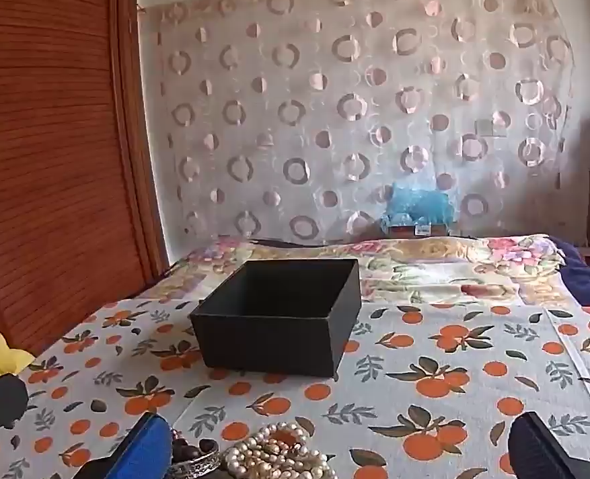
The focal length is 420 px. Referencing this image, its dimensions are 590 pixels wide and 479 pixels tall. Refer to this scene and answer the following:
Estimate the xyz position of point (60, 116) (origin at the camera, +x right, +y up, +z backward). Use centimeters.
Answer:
(-70.6, 39.1, -106.6)

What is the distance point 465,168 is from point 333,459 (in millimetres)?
2049

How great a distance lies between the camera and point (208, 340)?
1.168 ft

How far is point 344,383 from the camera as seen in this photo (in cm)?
31.8

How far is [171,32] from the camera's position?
7.113 feet

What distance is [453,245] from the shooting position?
1408 mm

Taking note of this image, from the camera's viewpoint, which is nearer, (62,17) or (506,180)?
(62,17)

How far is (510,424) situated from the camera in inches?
9.32

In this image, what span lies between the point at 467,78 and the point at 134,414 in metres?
2.114

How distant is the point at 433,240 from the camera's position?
1.444m

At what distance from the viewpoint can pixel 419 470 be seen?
21.8 cm

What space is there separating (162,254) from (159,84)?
1.043 metres

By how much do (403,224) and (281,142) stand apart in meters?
0.779

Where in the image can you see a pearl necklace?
(276,471)

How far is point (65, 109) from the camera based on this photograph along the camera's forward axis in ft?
3.562

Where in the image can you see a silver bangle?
[196, 465]

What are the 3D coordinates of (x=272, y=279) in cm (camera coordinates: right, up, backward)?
(-2.4, -4.3, -45.4)

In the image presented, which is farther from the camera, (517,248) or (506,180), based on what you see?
(506,180)

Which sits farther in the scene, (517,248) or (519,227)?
(519,227)
